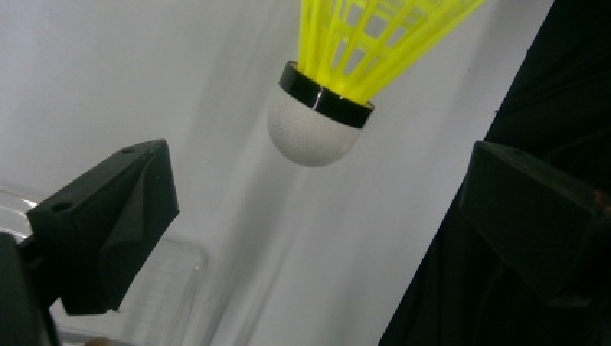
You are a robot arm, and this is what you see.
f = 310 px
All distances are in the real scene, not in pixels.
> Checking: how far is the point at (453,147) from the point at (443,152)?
approximately 0.9 cm
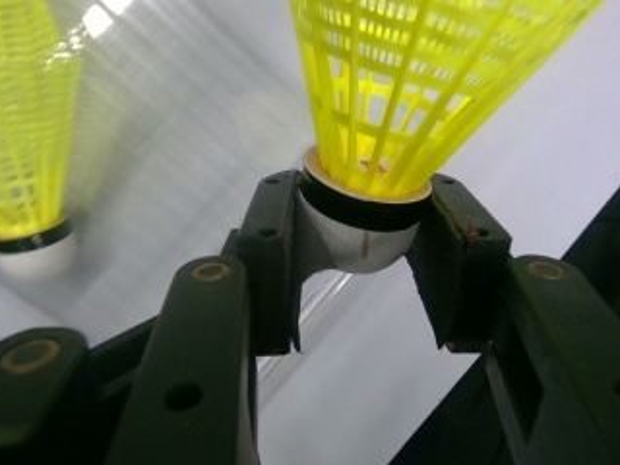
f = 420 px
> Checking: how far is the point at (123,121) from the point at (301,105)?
approximately 8.3 cm
